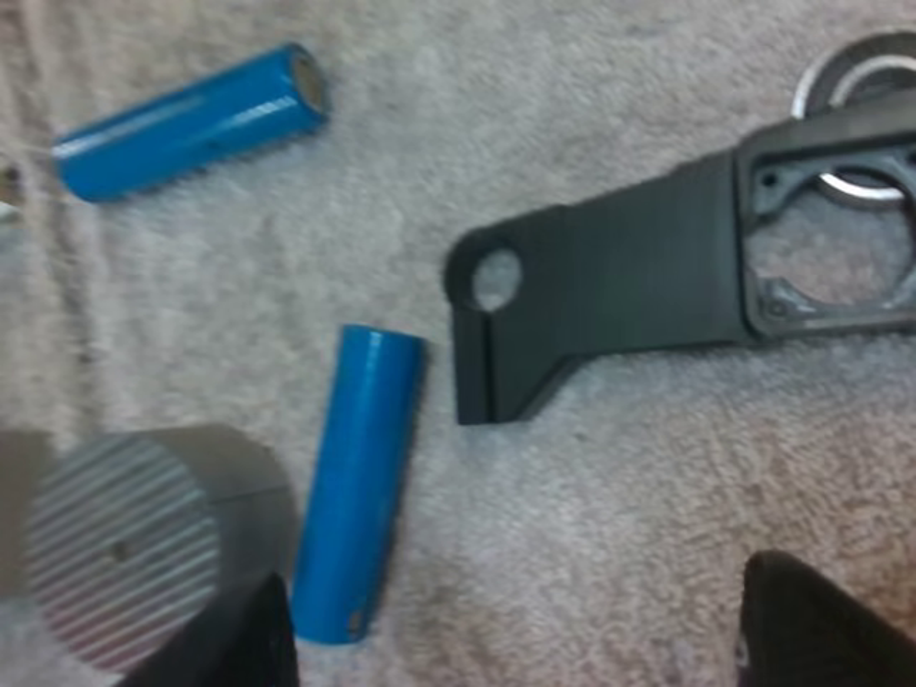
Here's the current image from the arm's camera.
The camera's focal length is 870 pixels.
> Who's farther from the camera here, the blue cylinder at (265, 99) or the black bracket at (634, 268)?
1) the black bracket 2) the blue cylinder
2
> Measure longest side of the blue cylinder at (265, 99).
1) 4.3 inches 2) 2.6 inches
2
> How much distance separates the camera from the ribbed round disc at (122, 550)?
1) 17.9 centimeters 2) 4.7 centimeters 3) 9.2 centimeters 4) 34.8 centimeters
1
